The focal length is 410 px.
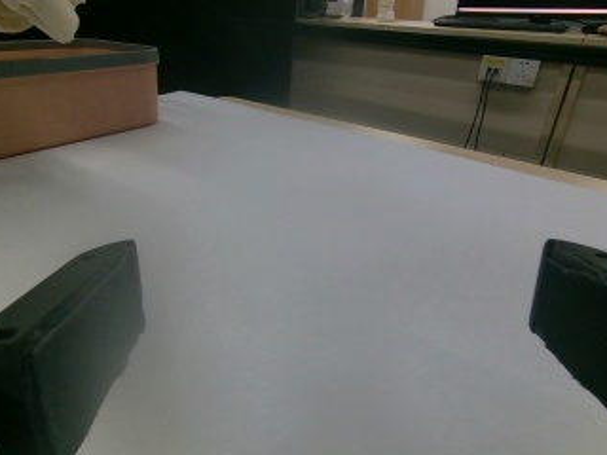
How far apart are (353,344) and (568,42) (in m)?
1.298

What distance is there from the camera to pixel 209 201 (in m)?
0.332

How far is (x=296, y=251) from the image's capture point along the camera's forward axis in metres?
0.272

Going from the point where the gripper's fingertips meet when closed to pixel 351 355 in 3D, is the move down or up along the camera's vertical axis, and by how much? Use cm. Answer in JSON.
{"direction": "down", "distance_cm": 5.4}

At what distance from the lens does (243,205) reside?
1.073 ft

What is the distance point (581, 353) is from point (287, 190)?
0.953 feet

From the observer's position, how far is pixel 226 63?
1158 millimetres

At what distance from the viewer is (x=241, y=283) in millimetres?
239

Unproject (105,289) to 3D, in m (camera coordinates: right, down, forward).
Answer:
(-0.034, 0.011, 0.071)

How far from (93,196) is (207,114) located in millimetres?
268

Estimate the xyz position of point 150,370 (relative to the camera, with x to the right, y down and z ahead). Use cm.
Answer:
(-6.8, 6.4, 18.2)

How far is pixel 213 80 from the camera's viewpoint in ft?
3.748

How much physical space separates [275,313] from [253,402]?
0.181 feet

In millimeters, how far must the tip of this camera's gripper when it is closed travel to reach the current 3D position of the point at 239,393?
95

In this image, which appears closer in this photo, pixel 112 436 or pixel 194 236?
pixel 112 436

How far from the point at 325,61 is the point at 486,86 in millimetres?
650

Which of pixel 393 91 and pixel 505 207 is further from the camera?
pixel 393 91

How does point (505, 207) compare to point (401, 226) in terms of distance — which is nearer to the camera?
point (401, 226)

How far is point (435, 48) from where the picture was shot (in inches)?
55.51

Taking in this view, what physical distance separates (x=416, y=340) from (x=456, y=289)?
0.175 ft

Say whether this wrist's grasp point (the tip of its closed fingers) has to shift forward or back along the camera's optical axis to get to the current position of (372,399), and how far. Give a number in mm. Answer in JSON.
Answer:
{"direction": "forward", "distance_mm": 61}

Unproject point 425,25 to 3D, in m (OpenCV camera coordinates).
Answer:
(0.430, -0.710, 1.446)

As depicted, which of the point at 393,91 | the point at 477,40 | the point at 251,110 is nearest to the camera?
the point at 251,110

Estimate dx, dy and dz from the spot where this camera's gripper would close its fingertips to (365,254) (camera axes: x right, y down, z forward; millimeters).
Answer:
(33, 12, 157)

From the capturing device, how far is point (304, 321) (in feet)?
0.699

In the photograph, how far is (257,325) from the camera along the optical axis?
20.9 centimetres

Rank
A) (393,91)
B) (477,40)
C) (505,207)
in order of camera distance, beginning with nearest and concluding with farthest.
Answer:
(505,207)
(477,40)
(393,91)
